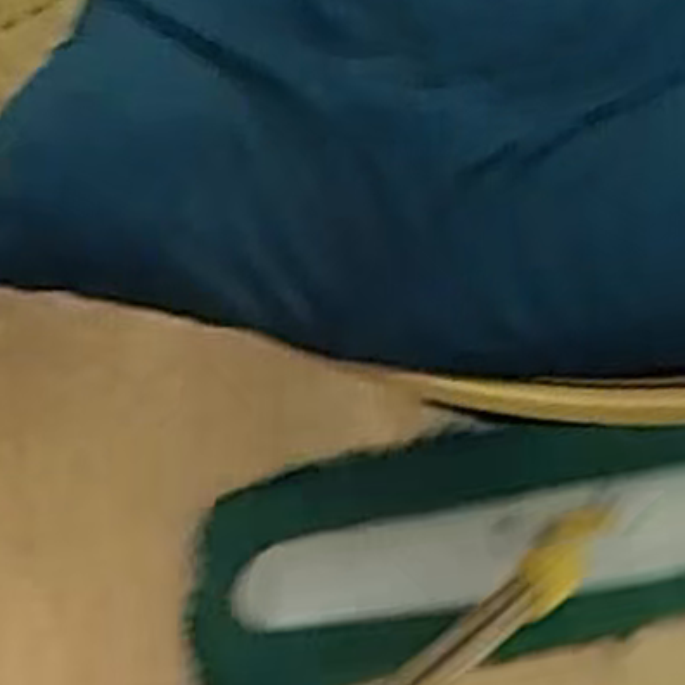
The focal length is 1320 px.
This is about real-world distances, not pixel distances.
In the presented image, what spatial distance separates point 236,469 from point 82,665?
154 millimetres

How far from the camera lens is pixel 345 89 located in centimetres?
53.9

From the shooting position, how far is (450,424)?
0.91 metres

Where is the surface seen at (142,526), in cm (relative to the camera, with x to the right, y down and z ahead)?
(-12.9, 11.9, 88.7)

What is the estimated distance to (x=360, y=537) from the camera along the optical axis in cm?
86.1

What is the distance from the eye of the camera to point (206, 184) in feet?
1.72

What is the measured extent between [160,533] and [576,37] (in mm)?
479

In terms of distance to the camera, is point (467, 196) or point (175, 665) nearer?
point (467, 196)

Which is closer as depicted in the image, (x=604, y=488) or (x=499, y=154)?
(x=499, y=154)

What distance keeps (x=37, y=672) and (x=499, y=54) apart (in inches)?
20.73

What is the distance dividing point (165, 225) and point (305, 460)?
413 millimetres

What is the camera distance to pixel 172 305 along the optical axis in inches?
20.84

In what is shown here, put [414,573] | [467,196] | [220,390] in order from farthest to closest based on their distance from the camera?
[220,390]
[414,573]
[467,196]

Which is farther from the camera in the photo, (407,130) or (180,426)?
(180,426)

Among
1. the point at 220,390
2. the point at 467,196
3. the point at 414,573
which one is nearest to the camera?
the point at 467,196

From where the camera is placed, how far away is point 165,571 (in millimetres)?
872

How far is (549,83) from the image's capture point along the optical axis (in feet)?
1.72

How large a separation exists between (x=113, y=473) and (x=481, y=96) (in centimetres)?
47.4

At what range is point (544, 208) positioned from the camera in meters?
0.51

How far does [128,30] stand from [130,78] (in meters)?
0.03

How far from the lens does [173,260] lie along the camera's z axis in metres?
0.52

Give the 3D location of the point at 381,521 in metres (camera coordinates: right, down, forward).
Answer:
(0.026, 0.115, 0.868)

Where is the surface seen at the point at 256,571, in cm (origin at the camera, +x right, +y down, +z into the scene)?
(-5.3, 14.3, 85.3)
